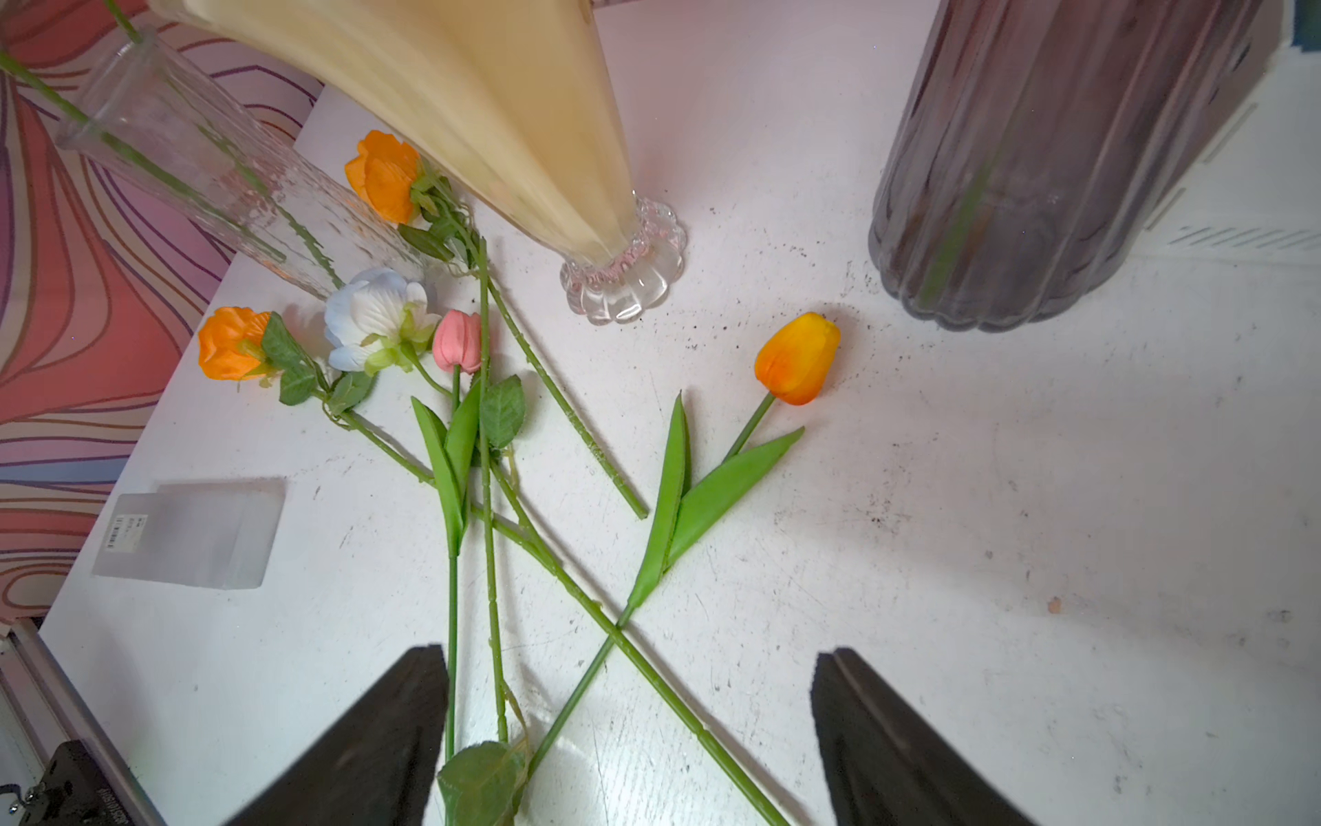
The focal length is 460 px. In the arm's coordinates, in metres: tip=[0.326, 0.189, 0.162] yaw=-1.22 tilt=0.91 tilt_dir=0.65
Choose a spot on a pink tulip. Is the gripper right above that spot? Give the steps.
Pink tulip: pixel (458, 341)
Where the gripper would land: (749, 642)
Gap right in the picture ≈ -0.185 m
Gap up in the picture ≈ 0.178 m
Picture right, in the arm's axes = (cos(yaw), sin(yaw)) = (cos(-1.22), sin(-1.22)) = (0.344, -0.939)
Picture up, in the arm's axes = (-sin(yaw), cos(yaw)) = (0.939, 0.344)
Move = gap right × picture right + gap up × picture up = -0.185 × (0.344, -0.939) + 0.178 × (0.939, 0.344) = (0.104, 0.235) m
New position = tip + move = (0.326, 0.189) + (0.104, 0.235) = (0.430, 0.424) m
Length of the move = √(0.104² + 0.235²) = 0.257 m
Lined up (within 0.02 m)? 0.257 ≥ 0.02, so no
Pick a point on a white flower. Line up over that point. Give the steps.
White flower: pixel (376, 315)
Where the gripper would land: (749, 642)
Gap right in the picture ≈ -0.242 m
Gap up in the picture ≈ 0.196 m
Picture right, in the arm's axes = (cos(yaw), sin(yaw)) = (cos(-1.22), sin(-1.22)) = (0.344, -0.939)
Picture up, in the arm's axes = (-sin(yaw), cos(yaw)) = (0.939, 0.344)
Move = gap right × picture right + gap up × picture up = -0.242 × (0.344, -0.939) + 0.196 × (0.939, 0.344) = (0.101, 0.295) m
New position = tip + move = (0.326, 0.189) + (0.101, 0.295) = (0.427, 0.484) m
Length of the move = √(0.101² + 0.295²) = 0.312 m
Already lined up (within 0.02 m)? 0.312 ≥ 0.02, so no
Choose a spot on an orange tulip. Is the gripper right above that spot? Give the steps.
Orange tulip: pixel (799, 358)
Where the gripper would land: (749, 642)
Gap right in the picture ≈ 0.040 m
Gap up in the picture ≈ 0.123 m
Picture right, in the arm's axes = (cos(yaw), sin(yaw)) = (cos(-1.22), sin(-1.22)) = (0.344, -0.939)
Picture up, in the arm's axes = (-sin(yaw), cos(yaw)) = (0.939, 0.344)
Move = gap right × picture right + gap up × picture up = 0.040 × (0.344, -0.939) + 0.123 × (0.939, 0.344) = (0.129, 0.005) m
New position = tip + move = (0.326, 0.189) + (0.129, 0.005) = (0.455, 0.194) m
Length of the move = √(0.129² + 0.005²) = 0.129 m
Lined up (within 0.02 m)? 0.129 ≥ 0.02, so no
